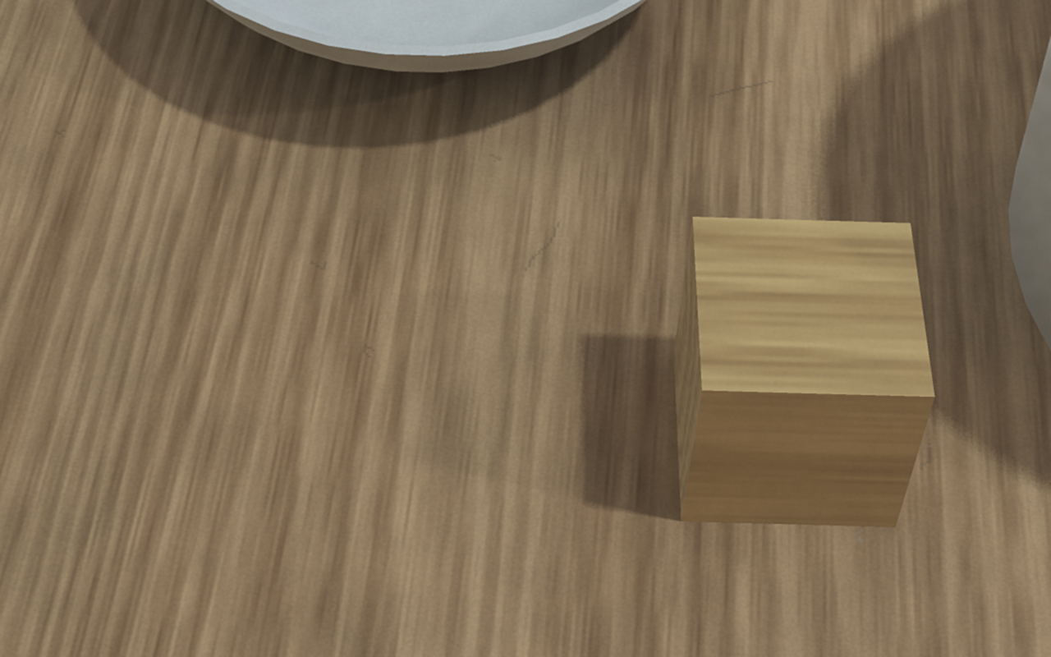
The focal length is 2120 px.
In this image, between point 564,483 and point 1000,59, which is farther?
point 1000,59

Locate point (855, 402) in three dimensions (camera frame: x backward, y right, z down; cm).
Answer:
(-40.4, 6.3, 1.4)

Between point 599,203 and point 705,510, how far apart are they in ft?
0.297

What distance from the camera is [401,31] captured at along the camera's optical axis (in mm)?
520

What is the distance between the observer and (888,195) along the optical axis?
496mm

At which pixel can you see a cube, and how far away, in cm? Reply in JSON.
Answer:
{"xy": [800, 372], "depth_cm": 40.6}

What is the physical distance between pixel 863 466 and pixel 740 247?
0.164 ft

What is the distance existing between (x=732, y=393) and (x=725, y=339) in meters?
0.013

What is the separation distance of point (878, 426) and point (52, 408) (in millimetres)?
173

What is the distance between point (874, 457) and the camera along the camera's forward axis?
41.8 cm

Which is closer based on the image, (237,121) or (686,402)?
(686,402)

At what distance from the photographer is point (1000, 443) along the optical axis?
1.482 ft

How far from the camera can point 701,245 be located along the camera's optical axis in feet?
1.395

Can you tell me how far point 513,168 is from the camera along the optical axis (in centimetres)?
49.8

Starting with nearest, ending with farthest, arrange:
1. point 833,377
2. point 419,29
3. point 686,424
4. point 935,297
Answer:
point 833,377 → point 686,424 → point 935,297 → point 419,29

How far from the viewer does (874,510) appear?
43.3 centimetres

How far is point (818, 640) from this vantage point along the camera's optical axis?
420 millimetres

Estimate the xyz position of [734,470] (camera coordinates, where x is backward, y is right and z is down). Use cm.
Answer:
(-42.2, 4.2, 2.8)
